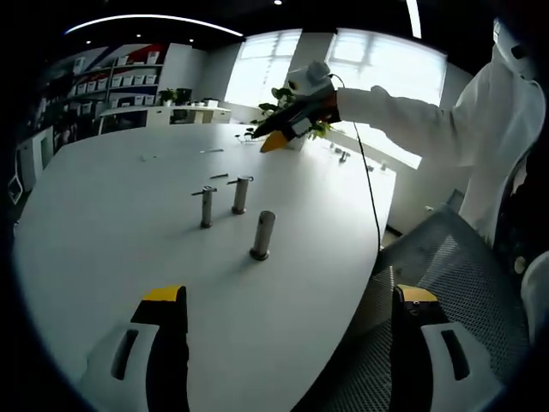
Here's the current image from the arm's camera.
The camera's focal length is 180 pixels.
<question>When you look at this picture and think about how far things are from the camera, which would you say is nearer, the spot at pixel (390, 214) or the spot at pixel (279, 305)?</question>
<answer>The spot at pixel (279, 305).</answer>
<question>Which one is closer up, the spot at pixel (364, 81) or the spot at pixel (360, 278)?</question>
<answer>The spot at pixel (360, 278).</answer>
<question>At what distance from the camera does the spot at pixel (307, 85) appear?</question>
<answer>0.260m.</answer>
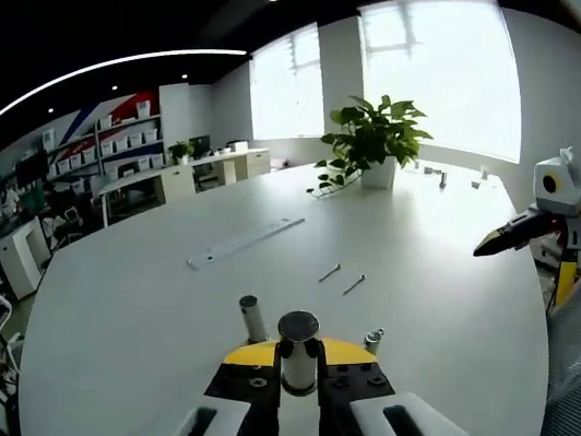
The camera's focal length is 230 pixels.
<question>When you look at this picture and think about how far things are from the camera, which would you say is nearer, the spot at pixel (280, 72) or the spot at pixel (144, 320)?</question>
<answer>The spot at pixel (144, 320).</answer>
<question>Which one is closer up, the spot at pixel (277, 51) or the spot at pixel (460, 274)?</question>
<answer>The spot at pixel (460, 274).</answer>
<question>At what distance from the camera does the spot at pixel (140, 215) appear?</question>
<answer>0.780m.</answer>
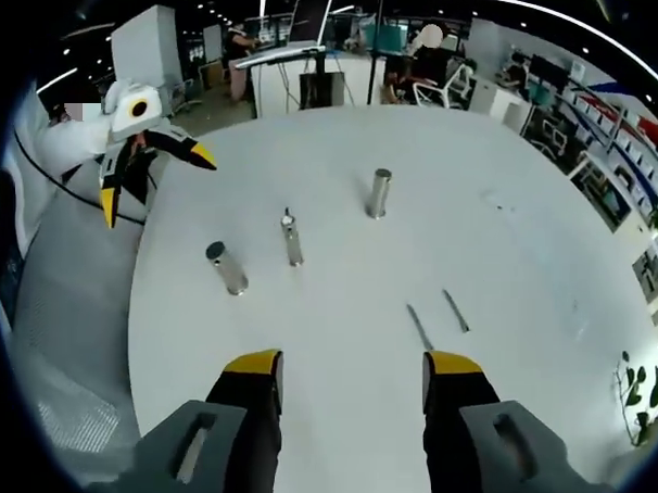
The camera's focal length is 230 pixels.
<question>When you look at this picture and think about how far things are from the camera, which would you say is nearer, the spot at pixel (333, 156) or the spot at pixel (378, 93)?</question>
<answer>The spot at pixel (333, 156).</answer>
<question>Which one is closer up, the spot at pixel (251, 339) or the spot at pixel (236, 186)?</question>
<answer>The spot at pixel (251, 339).</answer>
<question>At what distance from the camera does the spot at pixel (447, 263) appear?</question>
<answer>0.251m.</answer>
